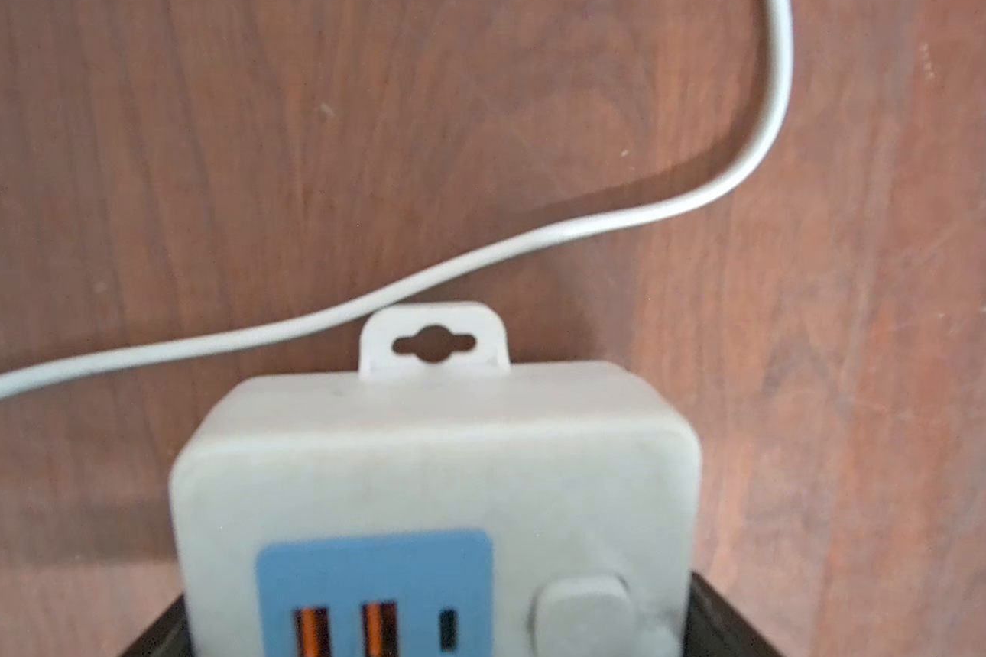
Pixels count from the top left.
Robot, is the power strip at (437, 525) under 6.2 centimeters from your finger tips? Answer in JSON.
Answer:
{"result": true}
